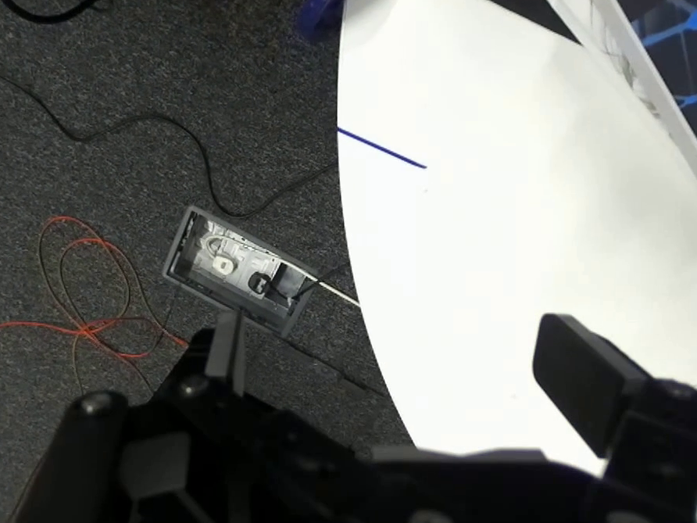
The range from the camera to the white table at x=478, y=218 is 0.380 meters.
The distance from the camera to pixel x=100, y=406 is 0.100 meters.
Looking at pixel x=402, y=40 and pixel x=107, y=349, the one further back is pixel x=107, y=349.
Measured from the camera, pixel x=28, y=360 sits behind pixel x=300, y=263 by 0.202 meters.
